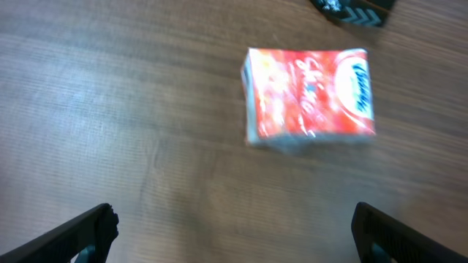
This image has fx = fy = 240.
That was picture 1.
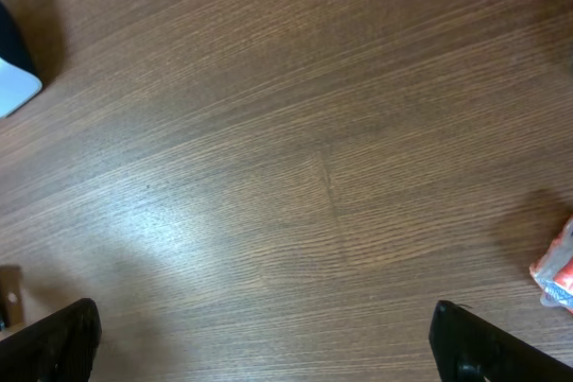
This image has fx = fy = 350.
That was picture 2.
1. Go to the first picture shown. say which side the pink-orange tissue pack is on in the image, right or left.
right
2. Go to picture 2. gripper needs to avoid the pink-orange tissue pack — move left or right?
left
